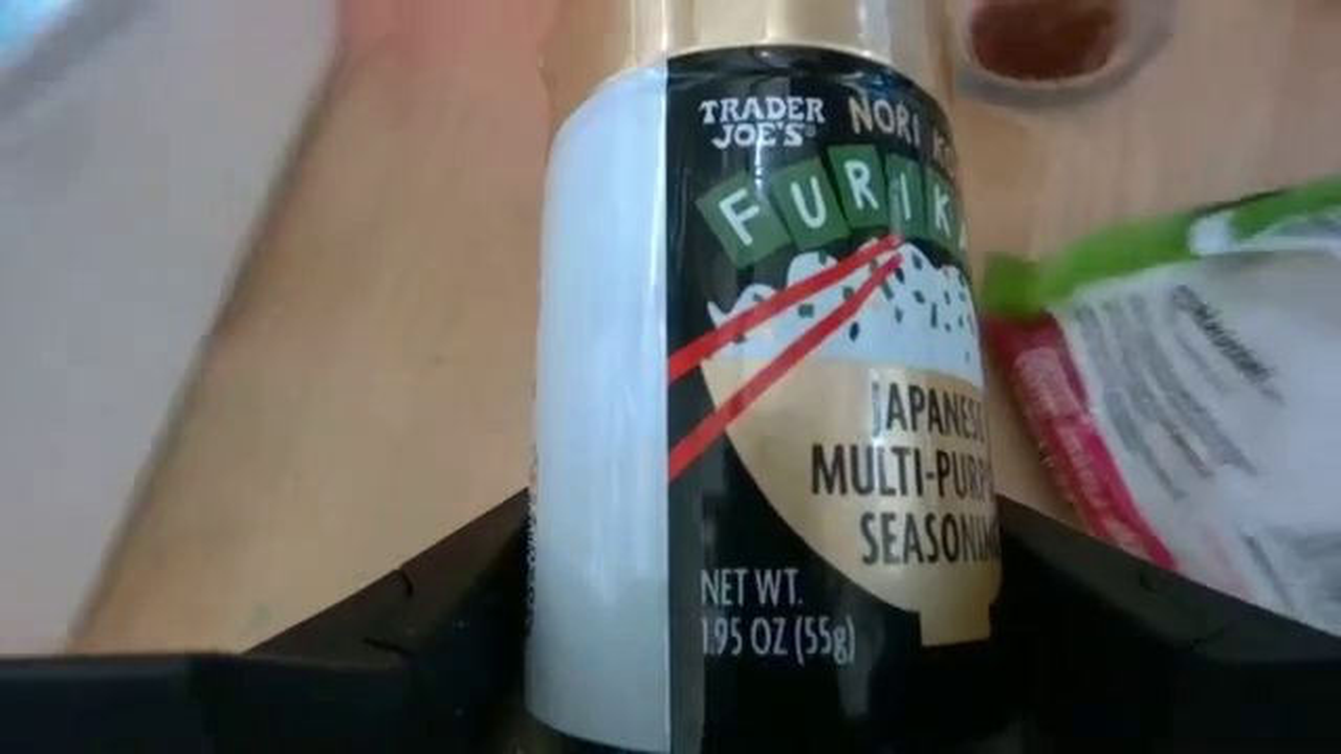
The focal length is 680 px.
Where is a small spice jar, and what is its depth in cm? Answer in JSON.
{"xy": [1044, 51], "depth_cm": 13.4}
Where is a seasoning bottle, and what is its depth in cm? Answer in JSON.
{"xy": [765, 545], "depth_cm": 6.1}
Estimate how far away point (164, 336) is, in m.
0.134
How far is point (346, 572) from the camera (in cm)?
13.8
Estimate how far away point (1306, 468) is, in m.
0.103
